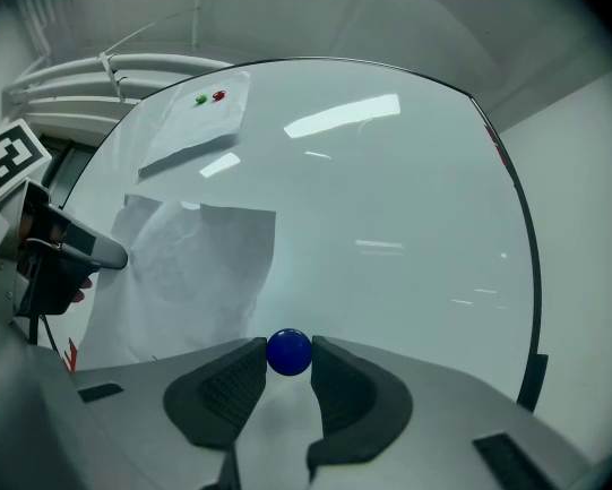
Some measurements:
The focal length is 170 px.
> Between the point at (246, 138) and the point at (370, 172), which is at greater depth?
1. the point at (246, 138) 2. the point at (370, 172)
1
> Please tell me the depth of the point at (186, 129) as seen from the camera.
1. 0.447 meters 2. 0.230 meters 3. 0.118 meters
2
> How far is it from the point at (233, 136) over to the point at (346, 199)?
1. 0.119 meters 2. 0.303 meters 3. 0.190 meters
3
> How much further from the lens than the point at (439, 199) is the point at (233, 136)?
1. 0.029 meters 2. 0.053 meters
2
> What distance is the point at (346, 199) from the camera at?
1. 0.164 meters 2. 0.097 meters
1
> distance camera the point at (278, 189)
1. 0.173 meters 2. 0.077 meters 3. 0.115 meters
1
